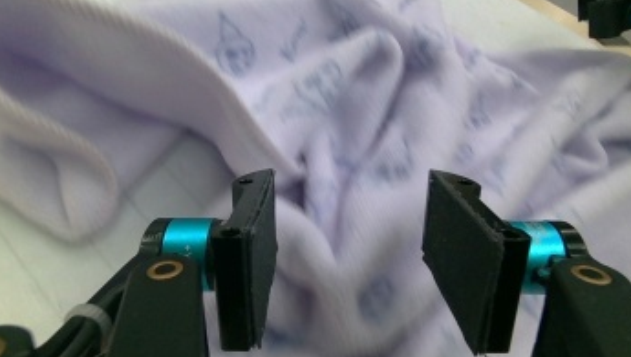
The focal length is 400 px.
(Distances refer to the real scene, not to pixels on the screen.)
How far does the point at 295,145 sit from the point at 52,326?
0.103 metres

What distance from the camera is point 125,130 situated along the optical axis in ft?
0.529

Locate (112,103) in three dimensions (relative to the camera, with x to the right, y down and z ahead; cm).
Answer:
(-8.2, -3.0, 16.0)

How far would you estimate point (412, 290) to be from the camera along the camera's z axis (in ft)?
0.416

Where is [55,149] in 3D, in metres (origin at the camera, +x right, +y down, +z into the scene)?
(-0.089, -0.010, 0.134)

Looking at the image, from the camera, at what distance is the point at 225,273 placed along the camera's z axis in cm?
7.3

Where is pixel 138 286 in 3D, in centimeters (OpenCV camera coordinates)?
(-2.9, 1.7, 6.3)

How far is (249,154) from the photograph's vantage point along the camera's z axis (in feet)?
0.486

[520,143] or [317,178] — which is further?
[520,143]

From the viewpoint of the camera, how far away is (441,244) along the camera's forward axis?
9.3cm

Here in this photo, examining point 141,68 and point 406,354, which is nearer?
point 406,354

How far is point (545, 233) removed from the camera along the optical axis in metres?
0.077

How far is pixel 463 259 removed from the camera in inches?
3.23

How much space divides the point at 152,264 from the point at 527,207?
0.166 m

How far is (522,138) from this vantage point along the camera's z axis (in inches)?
7.81

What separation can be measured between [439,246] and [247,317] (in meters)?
0.048

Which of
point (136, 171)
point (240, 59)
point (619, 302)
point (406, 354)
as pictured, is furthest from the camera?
point (240, 59)

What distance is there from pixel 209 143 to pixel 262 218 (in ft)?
0.352

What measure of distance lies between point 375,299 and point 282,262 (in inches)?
1.19

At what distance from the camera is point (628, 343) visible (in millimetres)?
54

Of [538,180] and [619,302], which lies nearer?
[619,302]

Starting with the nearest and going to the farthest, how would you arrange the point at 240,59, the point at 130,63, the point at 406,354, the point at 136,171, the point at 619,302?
1. the point at 619,302
2. the point at 406,354
3. the point at 130,63
4. the point at 136,171
5. the point at 240,59

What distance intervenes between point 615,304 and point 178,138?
0.533 feet
